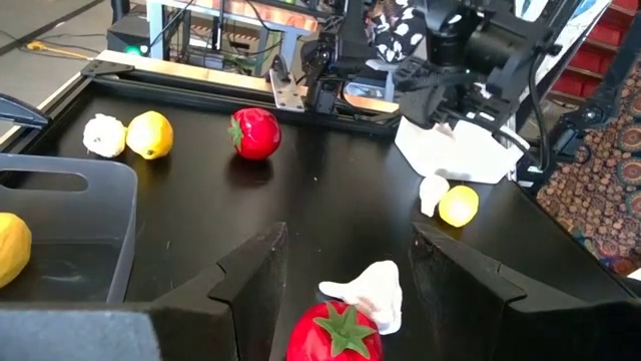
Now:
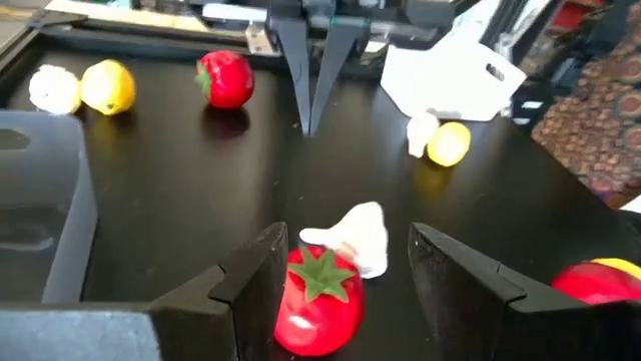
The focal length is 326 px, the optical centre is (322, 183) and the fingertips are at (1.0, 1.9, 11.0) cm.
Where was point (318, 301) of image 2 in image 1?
[342, 356]
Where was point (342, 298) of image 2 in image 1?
[364, 354]
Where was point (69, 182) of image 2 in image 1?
[121, 221]
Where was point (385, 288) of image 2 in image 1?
[400, 345]
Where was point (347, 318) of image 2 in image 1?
out of view
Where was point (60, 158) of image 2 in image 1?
[114, 200]
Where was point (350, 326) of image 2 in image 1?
out of view
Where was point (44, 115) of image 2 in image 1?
[106, 163]
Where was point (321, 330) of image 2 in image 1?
out of view
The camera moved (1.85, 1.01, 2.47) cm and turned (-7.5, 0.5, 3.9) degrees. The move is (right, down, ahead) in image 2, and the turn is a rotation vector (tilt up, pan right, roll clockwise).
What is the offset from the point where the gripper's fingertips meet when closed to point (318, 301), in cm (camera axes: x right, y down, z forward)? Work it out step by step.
Same point in image 1: (342, 356)
Lens distortion: small
Without the rotation = (342, 356) rotated by (7.5, -0.5, -3.9) degrees = (348, 303)
Parallax in x = 348 - 318 = 30 px
Pixels from centre = 348 - 322 = 26 px
Depth = (focal length · move right - pixels from centre · move ahead) / parallax = (326 · 1.85 - 26 · 2.47) / 30 = (603.1 - 64.22) / 30 = 538.88 / 30 = 18.0 cm
Right of the camera = (x - centre x) · depth / focal length = (318 - 322) · 18.0 / 326 = -0.2 cm
Down from the camera = (y - centre y) · depth / focal length = (301 - 183) · 18.0 / 326 = 6.5 cm
Offset = (right, down, depth) - fingertips = (-0.2, 6.5, 18.0) - (1.0, 1.9, 11.0) = (-1.2, 4.6, 7.0) cm
Would the fingertips close on that exact spot? no
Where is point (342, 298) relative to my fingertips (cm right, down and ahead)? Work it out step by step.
Same point in image 1: (364, 354)
Lens distortion: small
Without the rotation = (364, 354) rotated by (7.5, -0.5, -3.9) degrees = (368, 300)
Parallax in x = 368 - 342 = 26 px
Pixels from centre = 368 - 322 = 46 px
Depth = (focal length · move right - pixels from centre · move ahead) / parallax = (326 · 1.85 - 46 · 2.47) / 26 = (603.1 - 113.62) / 26 = 489.48 / 26 = 18.8 cm
Right of the camera = (x - centre x) · depth / focal length = (342 - 322) · 18.8 / 326 = 1.2 cm
Down from the camera = (y - centre y) · depth / focal length = (298 - 183) · 18.8 / 326 = 6.6 cm
Offset = (right, down, depth) - fingertips = (1.2, 6.6, 18.8) - (1.0, 1.9, 11.0) = (0.2, 4.7, 7.8) cm
Would the fingertips close on that exact spot? no
